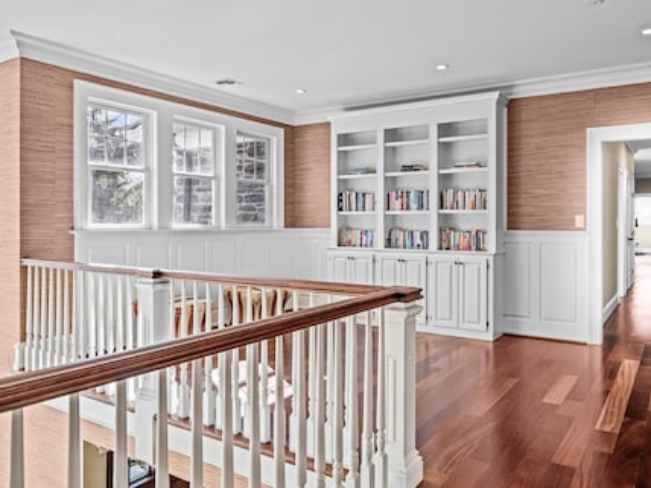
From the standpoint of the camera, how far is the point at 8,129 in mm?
4386

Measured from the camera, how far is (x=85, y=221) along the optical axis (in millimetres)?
4815

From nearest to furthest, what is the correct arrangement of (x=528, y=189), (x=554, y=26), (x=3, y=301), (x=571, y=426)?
1. (x=571, y=426)
2. (x=554, y=26)
3. (x=3, y=301)
4. (x=528, y=189)

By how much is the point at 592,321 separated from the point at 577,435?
2.39m

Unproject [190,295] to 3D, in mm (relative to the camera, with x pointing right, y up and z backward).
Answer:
(-1277, -491, -5267)

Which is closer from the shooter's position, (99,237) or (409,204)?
(99,237)

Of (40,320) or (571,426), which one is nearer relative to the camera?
(571,426)

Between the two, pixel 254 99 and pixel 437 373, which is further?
pixel 254 99

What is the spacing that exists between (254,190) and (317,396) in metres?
4.93

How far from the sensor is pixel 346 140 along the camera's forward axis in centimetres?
659

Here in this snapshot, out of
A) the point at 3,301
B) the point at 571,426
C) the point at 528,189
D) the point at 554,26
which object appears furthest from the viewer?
the point at 528,189

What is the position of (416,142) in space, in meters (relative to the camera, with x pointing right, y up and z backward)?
(0.98, 1.10, -5.71)

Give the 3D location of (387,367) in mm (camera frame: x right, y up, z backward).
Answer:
(276, -545, -2391)

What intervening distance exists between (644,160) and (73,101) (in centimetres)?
1044

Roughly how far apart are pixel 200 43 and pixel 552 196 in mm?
3544

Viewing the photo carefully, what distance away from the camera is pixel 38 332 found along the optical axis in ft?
14.1

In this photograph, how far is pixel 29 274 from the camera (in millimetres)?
4323

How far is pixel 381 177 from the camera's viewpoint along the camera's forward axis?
5997mm

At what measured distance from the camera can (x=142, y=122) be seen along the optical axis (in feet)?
17.7

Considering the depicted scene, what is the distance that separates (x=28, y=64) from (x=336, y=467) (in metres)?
3.99

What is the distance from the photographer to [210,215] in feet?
20.0

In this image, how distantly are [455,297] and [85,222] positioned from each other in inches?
138

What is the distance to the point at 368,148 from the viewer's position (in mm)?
6141
